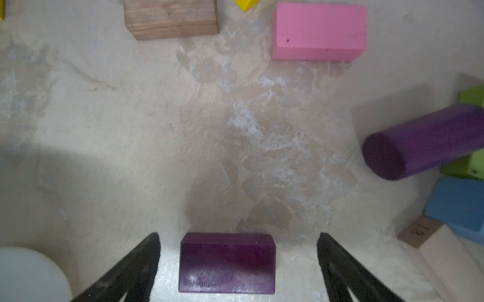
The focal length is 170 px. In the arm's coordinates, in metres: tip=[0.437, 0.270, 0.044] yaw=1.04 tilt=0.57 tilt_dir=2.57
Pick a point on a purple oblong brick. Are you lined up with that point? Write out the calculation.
Purple oblong brick: at (227, 262)
Spot straight below the gripper: (239, 238)
Gap right in the image ≈ -0.007 m
Gap up in the image ≈ -0.013 m
Image right, in the arm's axes = (cos(yaw), sin(yaw)) = (cos(1.04), sin(1.04)) = (0.506, 0.862)
Image up, in the arm's axes = (-sin(yaw), cos(yaw)) = (-0.862, 0.506)
Move = gap right × image right + gap up × image up = -0.007 × (0.506, 0.862) + (-0.013) × (-0.862, 0.506) = (0.008, -0.013) m
Goal = tip + move = (0.437, 0.270) + (0.008, -0.013) = (0.445, 0.257) m
Length of the move = √(0.008² + (-0.013)²) = 0.015 m
Lined up (within 0.02 m)? 0.015 < 0.02, so yes
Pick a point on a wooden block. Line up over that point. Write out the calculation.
Wooden block: at (171, 19)
Spot straight below the gripper: (239, 238)
Gap right in the image ≈ -0.046 m
Gap up in the image ≈ 0.131 m
Image right, in the arm's axes = (cos(yaw), sin(yaw)) = (cos(1.04), sin(1.04)) = (0.506, 0.862)
Image up, in the arm's axes = (-sin(yaw), cos(yaw)) = (-0.862, 0.506)
Move = gap right × image right + gap up × image up = -0.046 × (0.506, 0.862) + 0.131 × (-0.862, 0.506) = (-0.136, 0.027) m
Goal = tip + move = (0.437, 0.270) + (-0.136, 0.027) = (0.301, 0.297) m
Length of the move = √((-0.136)² + 0.027²) = 0.139 m
Lined up before moving (within 0.02 m)? 0.139 ≥ 0.02, so no
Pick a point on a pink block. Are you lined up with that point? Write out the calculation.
Pink block: at (318, 31)
Spot straight below the gripper: (239, 238)
Gap right in the image ≈ 0.050 m
Gap up in the image ≈ 0.124 m
Image right, in the arm's axes = (cos(yaw), sin(yaw)) = (cos(1.04), sin(1.04)) = (0.506, 0.862)
Image up, in the arm's axes = (-sin(yaw), cos(yaw)) = (-0.862, 0.506)
Move = gap right × image right + gap up × image up = 0.050 × (0.506, 0.862) + 0.124 × (-0.862, 0.506) = (-0.082, 0.106) m
Goal = tip + move = (0.437, 0.270) + (-0.082, 0.106) = (0.355, 0.376) m
Length of the move = √((-0.082)² + 0.106²) = 0.134 m
Lined up (within 0.02 m)? 0.134 ≥ 0.02, so no
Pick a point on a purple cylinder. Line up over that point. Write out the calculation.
Purple cylinder: at (424, 141)
Spot straight below the gripper: (239, 238)
Gap right in the image ≈ 0.104 m
Gap up in the image ≈ 0.055 m
Image right, in the arm's axes = (cos(yaw), sin(yaw)) = (cos(1.04), sin(1.04)) = (0.506, 0.862)
Image up, in the arm's axes = (-sin(yaw), cos(yaw)) = (-0.862, 0.506)
Move = gap right × image right + gap up × image up = 0.104 × (0.506, 0.862) + 0.055 × (-0.862, 0.506) = (0.005, 0.117) m
Goal = tip + move = (0.437, 0.270) + (0.005, 0.117) = (0.442, 0.387) m
Length of the move = √(0.005² + 0.117²) = 0.117 m
Lined up before moving (within 0.02 m)? 0.117 ≥ 0.02, so no
